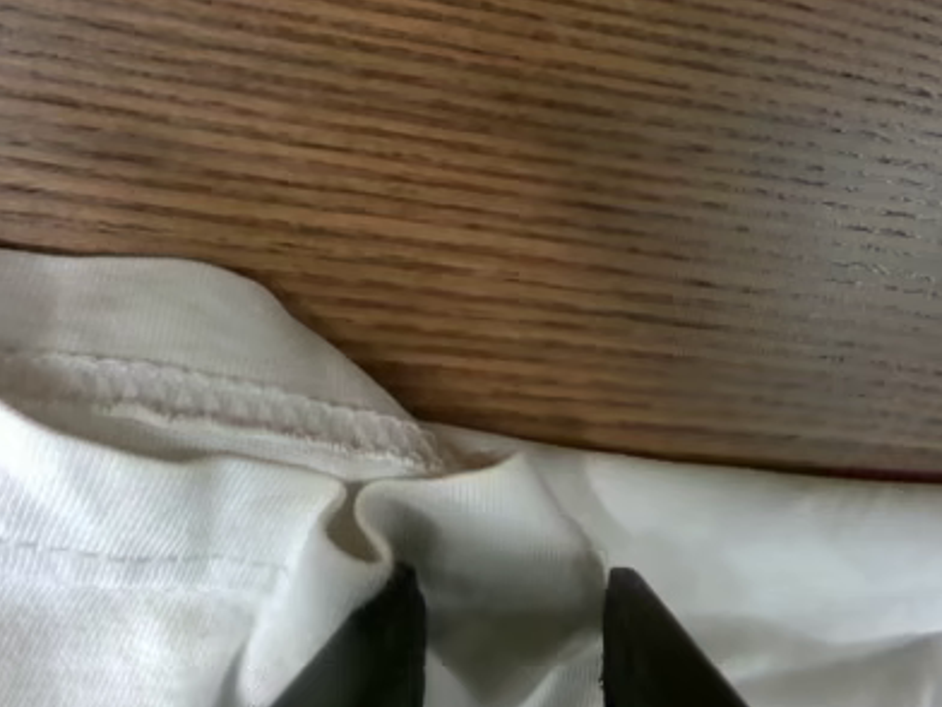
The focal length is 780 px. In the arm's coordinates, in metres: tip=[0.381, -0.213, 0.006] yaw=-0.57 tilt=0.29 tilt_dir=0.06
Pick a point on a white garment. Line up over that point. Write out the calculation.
White garment: pixel (94, 486)
Spot straight below the gripper: (498, 568)
Error right in the image ≈ -0.047 m
Error up in the image ≈ 0.016 m
Image right, in the arm's axes = (cos(yaw), sin(yaw)) = (cos(-0.57), sin(-0.57)) = (0.842, -0.540)
Image up, in the arm's axes = (-sin(yaw), cos(yaw)) = (0.540, 0.842)
Move = error right * image right + error up * image up = -0.047 * (0.842, -0.540) + 0.016 * (0.540, 0.842) = (-0.031, 0.039) m
Target = tip + move = (0.381, -0.213) + (-0.031, 0.039) = (0.350, -0.174) m
Length of the move = sqrt((-0.031)^2 + 0.039^2) = 0.050 m
Already lined up (within 0.02 m)? 0.050 >= 0.02, so no
